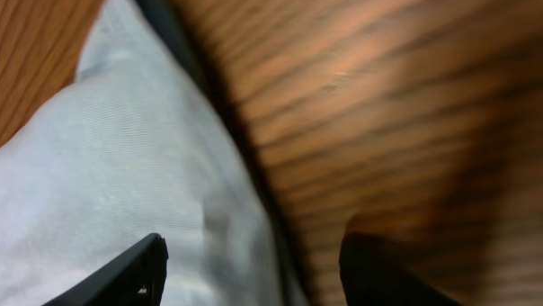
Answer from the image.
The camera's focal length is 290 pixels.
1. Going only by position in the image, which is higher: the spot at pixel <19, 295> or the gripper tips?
The gripper tips
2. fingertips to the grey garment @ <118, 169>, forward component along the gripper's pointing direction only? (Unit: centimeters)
Approximately 4.2 centimeters
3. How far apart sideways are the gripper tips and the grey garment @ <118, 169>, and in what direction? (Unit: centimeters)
6.1 centimeters to the left
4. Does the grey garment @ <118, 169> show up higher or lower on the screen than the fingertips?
Higher
